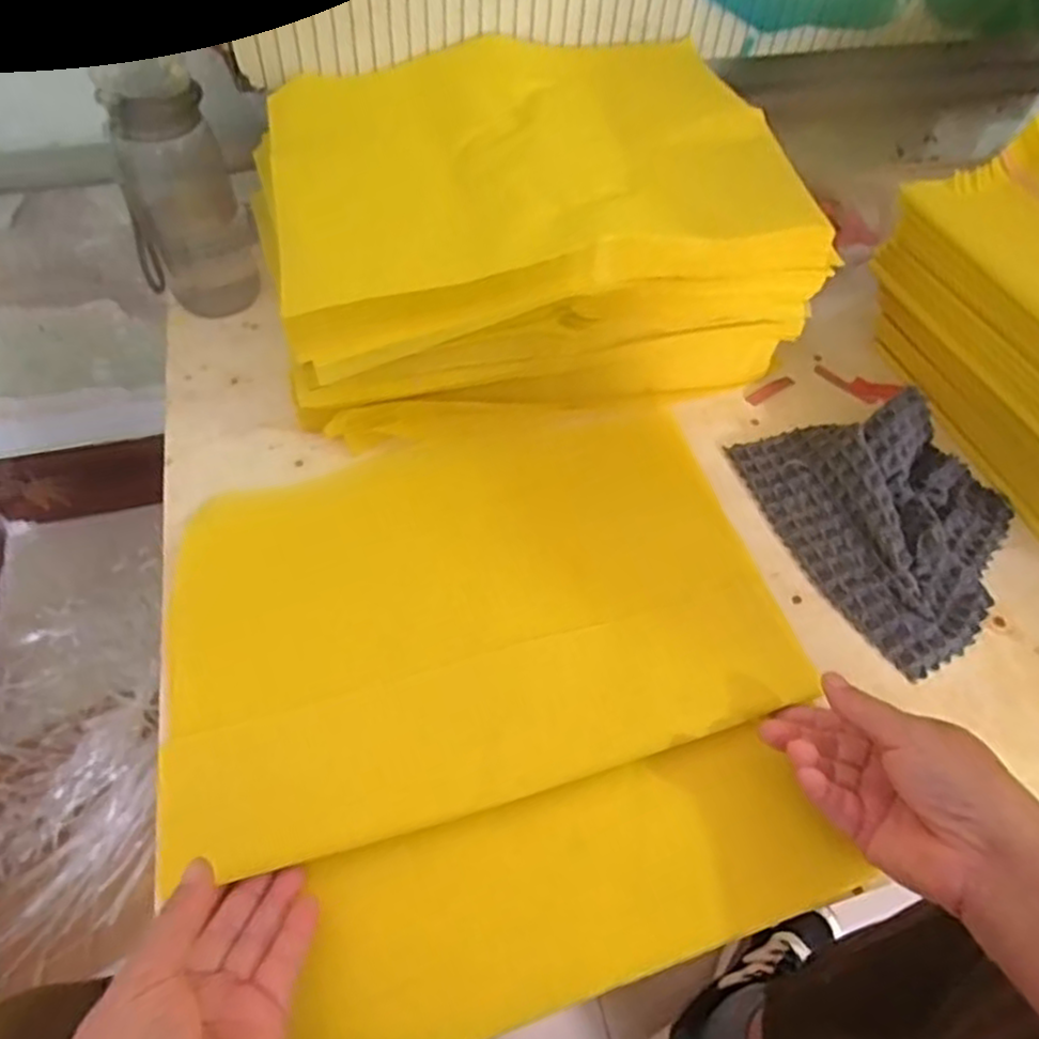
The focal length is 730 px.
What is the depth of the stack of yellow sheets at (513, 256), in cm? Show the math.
Edge pixels: (271, 271), (829, 219)
Physical size ≈ 43.0 cm
Apparent size = √((829 − 271)² + (271 − 219)²) = 560 px
Depth = focal length × physical size ÷ apparent size = 730 × 43.0 ÷ 560 = 56.1 cm
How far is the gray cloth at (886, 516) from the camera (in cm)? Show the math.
Edge pixels: (735, 443), (923, 680)
Physical size ≈ 20.2 cm
Apparent size = √((923 − 735)² + (680 − 443)²) = 303 px
Depth = focal length × physical size ÷ apparent size = 730 × 20.2 ÷ 303 = 48.7 cm
